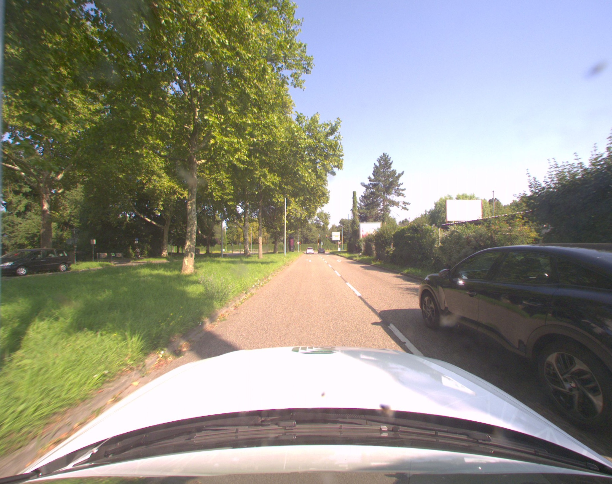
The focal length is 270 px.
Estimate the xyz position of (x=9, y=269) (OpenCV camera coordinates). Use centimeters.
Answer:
(-1838, 170, 1688)

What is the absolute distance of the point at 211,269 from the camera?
45.1ft

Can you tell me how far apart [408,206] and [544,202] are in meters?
45.3

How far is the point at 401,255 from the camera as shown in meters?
17.7

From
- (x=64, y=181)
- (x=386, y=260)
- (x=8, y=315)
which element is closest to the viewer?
(x=8, y=315)

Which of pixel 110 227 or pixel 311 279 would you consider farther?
pixel 110 227

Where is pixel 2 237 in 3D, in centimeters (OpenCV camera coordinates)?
(-4891, -73, 4391)

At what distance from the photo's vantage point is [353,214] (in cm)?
4798

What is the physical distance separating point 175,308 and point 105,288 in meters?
3.70

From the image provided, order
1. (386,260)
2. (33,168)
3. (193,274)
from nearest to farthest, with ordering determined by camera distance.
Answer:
(33,168), (193,274), (386,260)

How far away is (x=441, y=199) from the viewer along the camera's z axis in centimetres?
4698

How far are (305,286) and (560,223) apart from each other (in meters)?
7.65

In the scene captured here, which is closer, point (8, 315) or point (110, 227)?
point (8, 315)

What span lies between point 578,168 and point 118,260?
4468 centimetres

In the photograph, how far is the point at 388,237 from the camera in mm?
21482

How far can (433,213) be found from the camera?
4800 cm

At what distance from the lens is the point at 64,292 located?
7012 mm

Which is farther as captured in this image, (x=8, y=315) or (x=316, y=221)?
(x=316, y=221)

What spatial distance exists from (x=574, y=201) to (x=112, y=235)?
167 feet

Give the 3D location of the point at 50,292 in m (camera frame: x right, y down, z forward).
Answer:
(-6.80, 1.32, 7.23)

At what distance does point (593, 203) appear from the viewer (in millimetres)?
5431

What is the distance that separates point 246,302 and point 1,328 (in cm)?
459

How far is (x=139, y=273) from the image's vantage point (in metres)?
11.4
